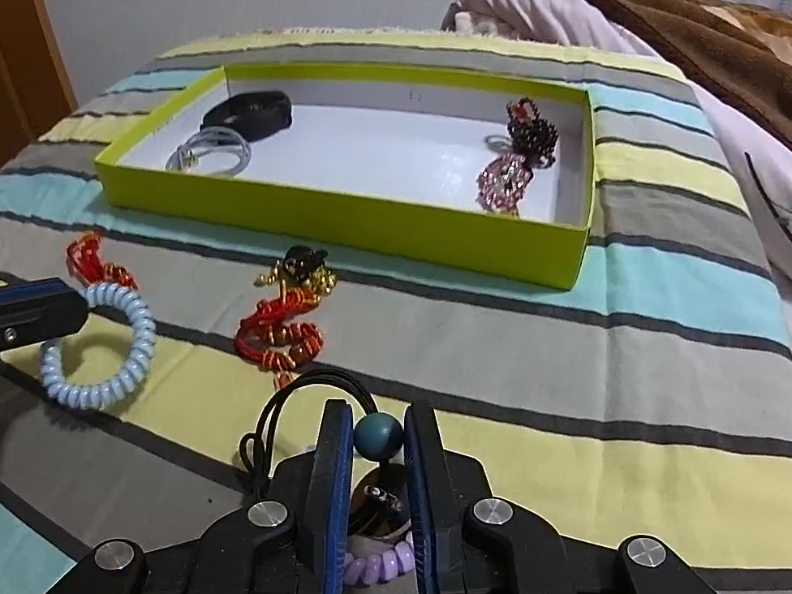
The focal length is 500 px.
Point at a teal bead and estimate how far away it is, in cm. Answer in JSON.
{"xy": [378, 436], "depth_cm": 11.3}
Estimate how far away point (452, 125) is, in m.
0.313
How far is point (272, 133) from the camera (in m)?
0.322
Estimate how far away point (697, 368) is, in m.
0.167
